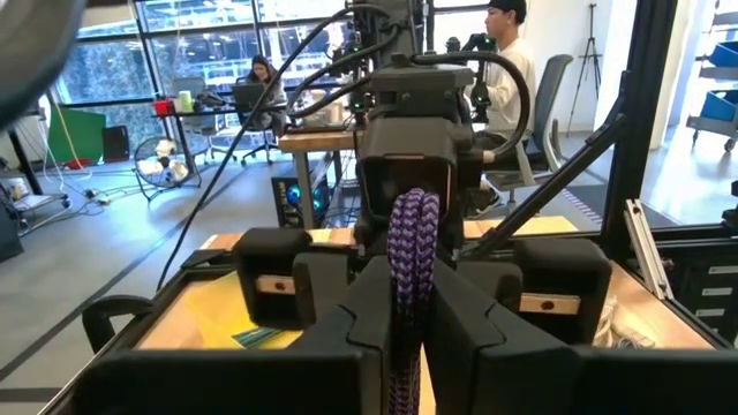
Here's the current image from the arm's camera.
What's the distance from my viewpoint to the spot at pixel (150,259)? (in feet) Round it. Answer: 9ft
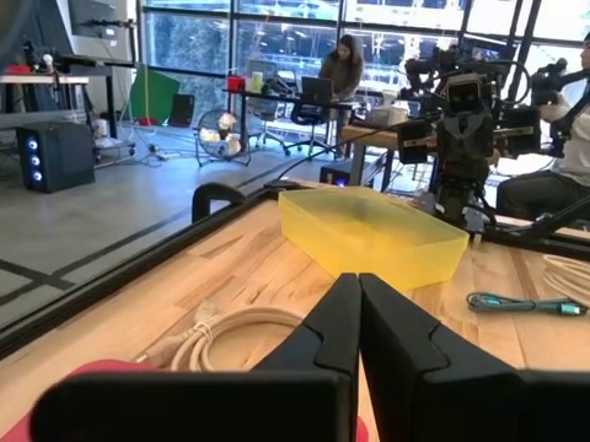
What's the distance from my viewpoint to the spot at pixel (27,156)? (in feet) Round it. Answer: 11ft
